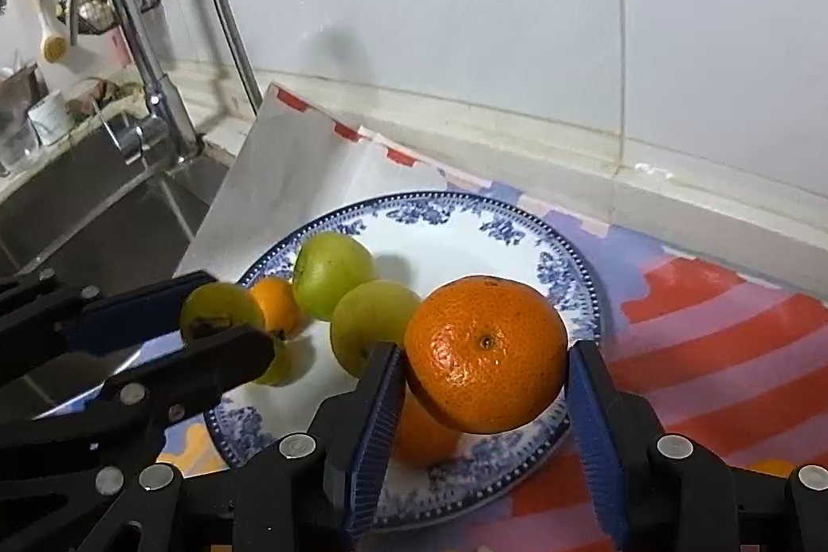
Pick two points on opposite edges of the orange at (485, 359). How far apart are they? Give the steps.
Real span ≈ 3.9 cm
Edge pixels: (485, 276), (485, 433)
Span in the image = 433 - 276 = 157 px
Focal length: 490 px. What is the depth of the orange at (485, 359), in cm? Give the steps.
Depth = focal length * real span / span in the image = 490 * 3.9 / 157 = 12.2 cm
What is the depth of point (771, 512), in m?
0.061
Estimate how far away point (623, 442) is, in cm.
7.8
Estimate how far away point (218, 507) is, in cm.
6.4
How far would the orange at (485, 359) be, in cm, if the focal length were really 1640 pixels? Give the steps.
Depth = focal length * real span / span in the image = 1640 * 3.9 / 157 = 40.7 cm
